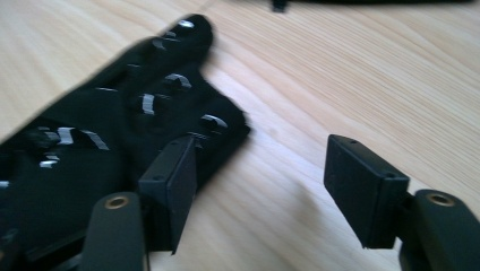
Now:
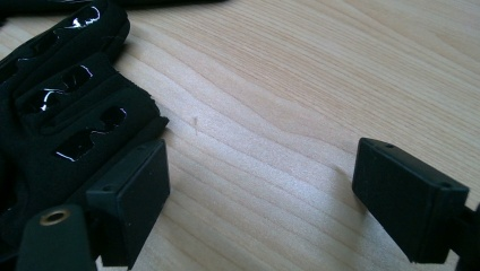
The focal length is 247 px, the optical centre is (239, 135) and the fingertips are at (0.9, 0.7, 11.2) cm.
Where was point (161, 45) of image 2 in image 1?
[240, 58]
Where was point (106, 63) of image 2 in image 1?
[197, 73]
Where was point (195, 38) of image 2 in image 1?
[271, 54]
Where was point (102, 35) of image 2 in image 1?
[194, 47]
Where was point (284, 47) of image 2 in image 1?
[353, 71]
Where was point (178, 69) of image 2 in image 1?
[257, 82]
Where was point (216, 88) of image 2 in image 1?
[292, 104]
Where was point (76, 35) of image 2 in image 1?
[174, 45]
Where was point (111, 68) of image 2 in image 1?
[201, 77]
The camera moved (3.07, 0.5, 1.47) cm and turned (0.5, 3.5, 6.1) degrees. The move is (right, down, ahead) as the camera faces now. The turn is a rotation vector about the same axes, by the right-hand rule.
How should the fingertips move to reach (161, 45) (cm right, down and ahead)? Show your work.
Same point in image 1: (240, 58)
Lens distortion: small
Without the rotation = (240, 58) rotated by (-0.5, -3.5, -6.1) degrees = (217, 61)
Shift in x = 217 - 161 = 56 px
Pixels from centre = 217 - 239 = -22 px
Depth = (focal length · move right - pixels from centre · move ahead) / shift = (247 · 3.07 - (-22) · 1.47) / 56 = (758.29 - (-32.34)) / 56 = 790.63 / 56 = 14.1 cm
Right of the camera = (x - centre x) · depth / focal length = (161 - 239) · 14.1 / 247 = -4.5 cm
Down from the camera = (y - centre y) · depth / focal length = (45 - 135) · 14.1 / 247 = -5.1 cm
Offset = (right, down, depth) - fingertips = (-4.5, -5.1, 14.1) - (0.9, 0.7, 11.2) = (-5.4, -5.8, 2.9) cm
Would the fingertips close on that exact spot? no
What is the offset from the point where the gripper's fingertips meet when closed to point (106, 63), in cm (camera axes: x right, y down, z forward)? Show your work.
Same point in image 1: (197, 73)
Lens distortion: small
Without the rotation = (197, 73) rotated by (-0.5, -3.5, -6.1) degrees = (175, 80)
Shift in x = 175 - 106 = 69 px
Pixels from centre = 175 - 239 = -64 px
Depth = (focal length · move right - pixels from centre · move ahead) / shift = (247 · 3.07 - (-64) · 1.47) / 69 = (758.29 - (-94.08)) / 69 = 852.37 / 69 = 12.4 cm
Right of the camera = (x - centre x) · depth / focal length = (106 - 239) · 12.4 / 247 = -6.7 cm
Down from the camera = (y - centre y) · depth / focal length = (63 - 135) · 12.4 / 247 = -3.6 cm
Offset = (right, down, depth) - fingertips = (-6.7, -3.6, 12.4) - (0.9, 0.7, 11.2) = (-7.6, -4.3, 1.2) cm
Would the fingertips close on that exact spot? no
